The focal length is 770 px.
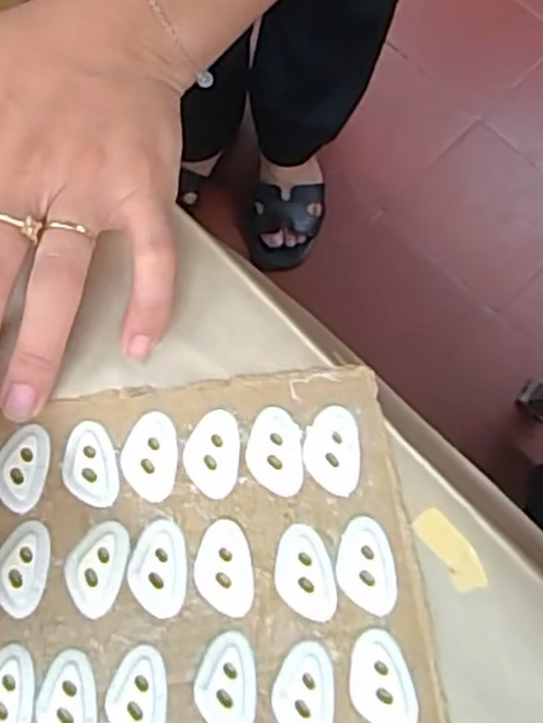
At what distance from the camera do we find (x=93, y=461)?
248mm

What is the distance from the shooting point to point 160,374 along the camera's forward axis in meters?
0.258

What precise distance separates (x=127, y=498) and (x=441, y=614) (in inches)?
3.94

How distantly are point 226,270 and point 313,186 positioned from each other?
0.781 metres

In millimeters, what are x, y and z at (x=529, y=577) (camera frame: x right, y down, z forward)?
(77, 63, 259)

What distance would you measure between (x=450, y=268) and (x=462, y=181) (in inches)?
5.21

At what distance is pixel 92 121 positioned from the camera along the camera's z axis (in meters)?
0.247

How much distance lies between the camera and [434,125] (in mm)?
1098

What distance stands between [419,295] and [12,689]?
2.904 ft

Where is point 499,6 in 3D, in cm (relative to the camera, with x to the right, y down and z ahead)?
(34.2, -54.0, 113.5)

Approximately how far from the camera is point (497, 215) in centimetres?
107.9

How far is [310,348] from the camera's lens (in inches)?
10.55

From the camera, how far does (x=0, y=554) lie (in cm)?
24.1

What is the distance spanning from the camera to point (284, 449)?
0.254 metres

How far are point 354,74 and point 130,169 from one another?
31.26 inches

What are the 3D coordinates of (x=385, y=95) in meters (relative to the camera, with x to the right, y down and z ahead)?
(0.164, -0.389, 1.091)

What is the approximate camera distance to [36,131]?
24.1 centimetres

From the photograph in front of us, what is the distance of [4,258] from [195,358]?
0.071 m
